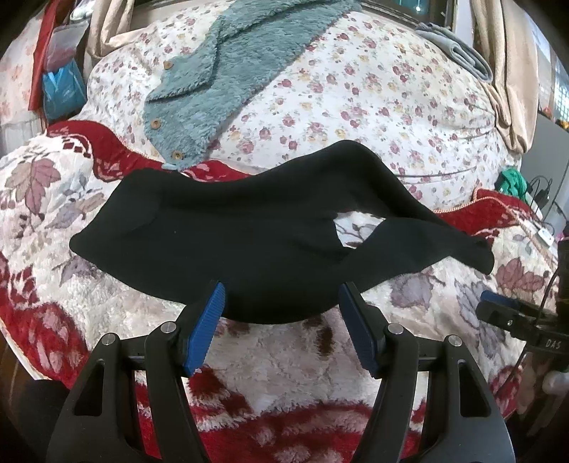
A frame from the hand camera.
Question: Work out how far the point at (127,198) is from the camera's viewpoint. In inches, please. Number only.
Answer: 8.3

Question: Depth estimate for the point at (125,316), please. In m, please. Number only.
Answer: 0.145

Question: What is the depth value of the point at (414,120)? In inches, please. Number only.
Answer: 17.4

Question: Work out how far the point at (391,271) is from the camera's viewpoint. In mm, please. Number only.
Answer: 195

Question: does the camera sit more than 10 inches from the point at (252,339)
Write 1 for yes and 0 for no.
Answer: 0

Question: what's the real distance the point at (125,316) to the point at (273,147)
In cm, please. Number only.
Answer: 41.4

